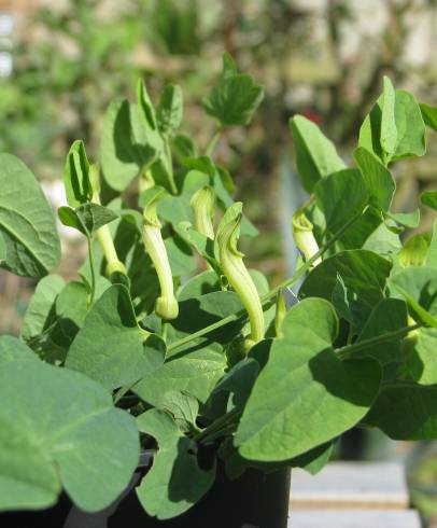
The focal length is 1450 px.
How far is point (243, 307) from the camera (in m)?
0.426
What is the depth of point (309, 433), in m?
0.373
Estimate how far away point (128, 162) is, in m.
0.526
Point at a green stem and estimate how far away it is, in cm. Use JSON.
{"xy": [271, 291], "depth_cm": 43.1}
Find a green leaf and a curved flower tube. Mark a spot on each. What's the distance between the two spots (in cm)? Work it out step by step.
Green leaf: pixel (306, 389), depth ≈ 37.8 cm
Curved flower tube: pixel (239, 273), depth ≈ 41.6 cm
Offset across the image ≈ 3.4 cm
Depth offset = 41.6 - 37.8 = 3.8 cm
Total distance = sqrt(offset across the image^2 + depth offset^2) = sqrt(3.4^2 + 3.8^2) = 5.1 cm
